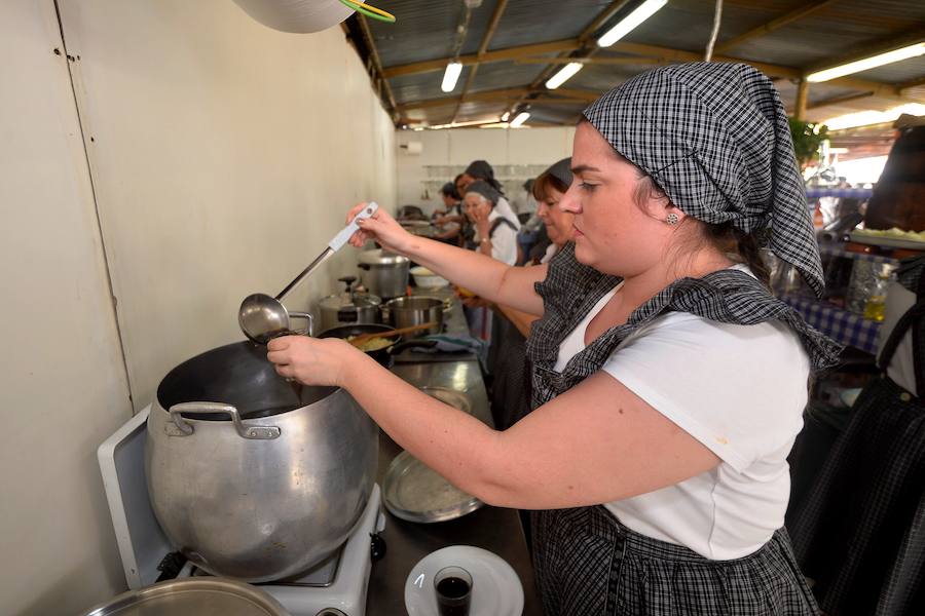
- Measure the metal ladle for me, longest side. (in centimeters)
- 34.9 cm
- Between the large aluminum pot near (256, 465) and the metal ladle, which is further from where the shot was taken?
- the metal ladle
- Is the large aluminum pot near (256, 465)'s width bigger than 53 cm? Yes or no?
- no
